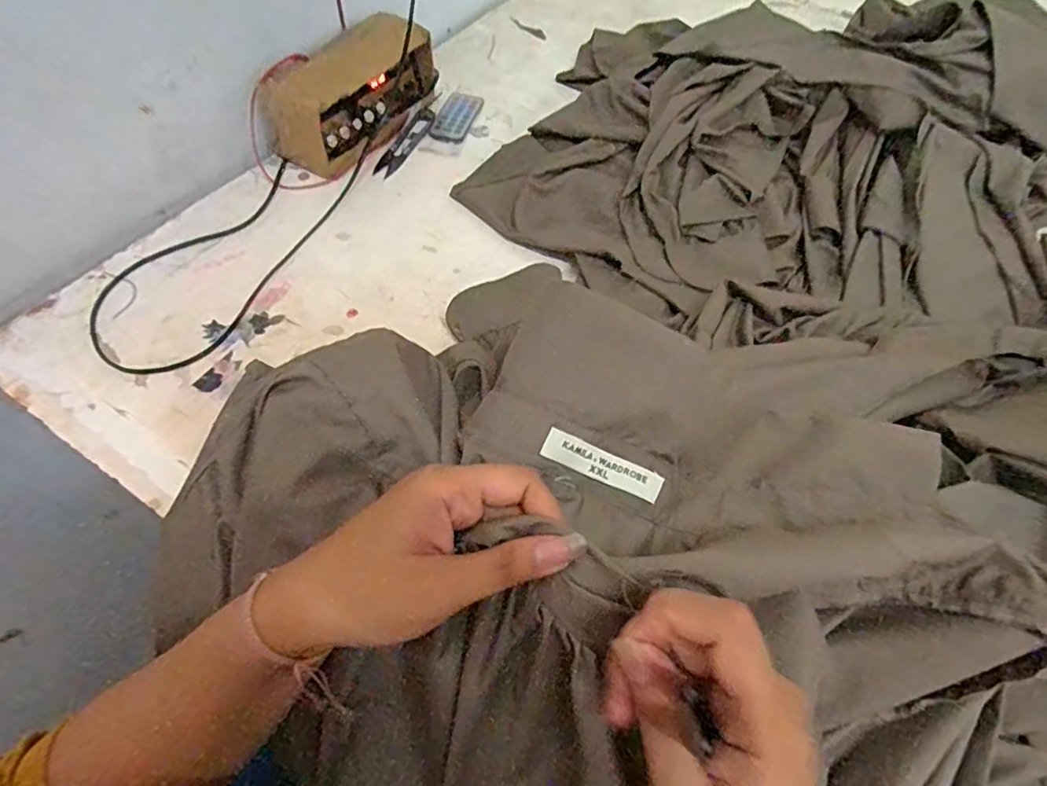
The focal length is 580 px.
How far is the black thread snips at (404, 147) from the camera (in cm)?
62.0
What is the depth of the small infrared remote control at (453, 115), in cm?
65.2
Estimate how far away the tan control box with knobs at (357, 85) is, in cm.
59.9
